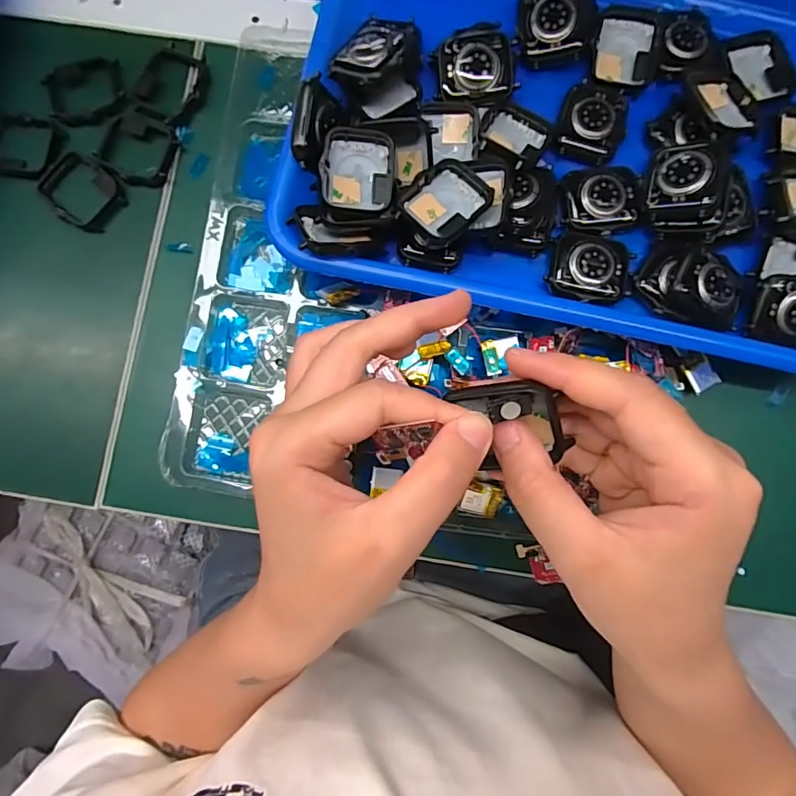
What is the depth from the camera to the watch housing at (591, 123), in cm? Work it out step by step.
Edge pixels: (590, 83), (590, 164)
Actual span across the view ≈ 4.5 cm
Apparent span = 164 − 83 = 81 px
Focal length ≈ 480 px
Distance from the camera = focal length × actual span / apparent span = 480 × 4.5 / 81 = 26.7 cm
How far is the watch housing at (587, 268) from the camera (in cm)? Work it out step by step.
Edge pixels: (549, 262), (627, 275)
Actual span across the view ≈ 4.3 cm
Apparent span = √((627 − 549)² + (275 − 262)²) = 79 px
Distance from the camera = focal length × actual span / apparent span = 480 × 4.3 / 79 = 26.1 cm
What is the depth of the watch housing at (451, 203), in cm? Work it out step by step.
Edge pixels: (474, 171), (415, 231)
Actual span across the view ≈ 4.3 cm
Apparent span = √((474 − 415)² + (231 − 171)²) = 84 px
Distance from the camera = focal length × actual span / apparent span = 480 × 4.3 / 84 = 24.6 cm
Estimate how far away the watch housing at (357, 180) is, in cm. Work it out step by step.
Edge pixels: (357, 127), (358, 221)
Actual span across the view ≈ 4.8 cm
Apparent span = √((358 − 357)² + (221 − 127)²) = 94 px
Distance from the camera = focal length × actual span / apparent span = 480 × 4.8 / 94 = 24.5 cm
